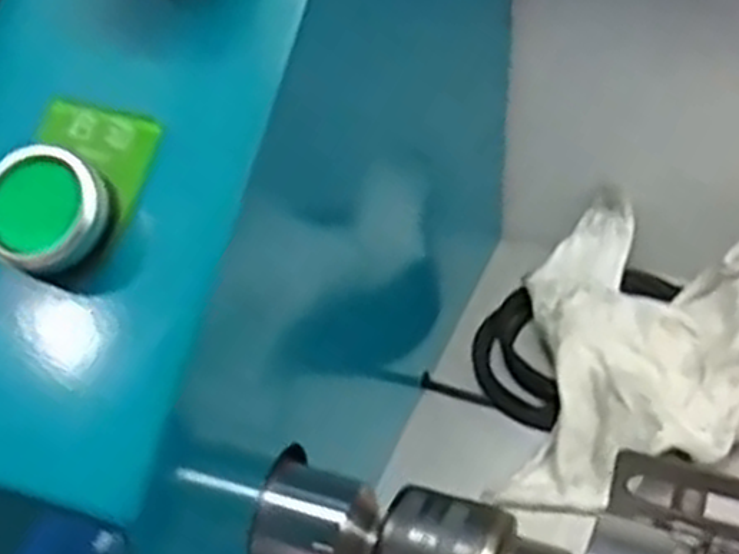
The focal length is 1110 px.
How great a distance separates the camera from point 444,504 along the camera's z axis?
0.31 meters

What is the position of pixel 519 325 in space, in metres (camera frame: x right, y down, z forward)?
(0.067, 0.022, 0.489)

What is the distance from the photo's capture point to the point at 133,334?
27.1 cm

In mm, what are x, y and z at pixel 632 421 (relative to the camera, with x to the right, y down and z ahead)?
(99, 55, 413)

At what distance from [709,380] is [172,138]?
0.25 meters

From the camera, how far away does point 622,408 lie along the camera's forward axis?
1.368 ft

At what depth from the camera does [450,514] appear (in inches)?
11.99

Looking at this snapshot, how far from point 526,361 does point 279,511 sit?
0.19 metres

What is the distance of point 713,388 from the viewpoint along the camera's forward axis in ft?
1.39

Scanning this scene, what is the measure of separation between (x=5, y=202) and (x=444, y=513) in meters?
0.14

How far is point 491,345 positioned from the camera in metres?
0.48

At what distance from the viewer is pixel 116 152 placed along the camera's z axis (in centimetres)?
26.9

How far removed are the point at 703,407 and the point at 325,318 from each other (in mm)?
164

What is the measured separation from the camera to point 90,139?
27.3cm

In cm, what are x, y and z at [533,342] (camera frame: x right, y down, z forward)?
(7.2, 2.9, 48.3)

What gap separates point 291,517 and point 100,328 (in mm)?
81

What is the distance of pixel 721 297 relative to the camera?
45.1 cm
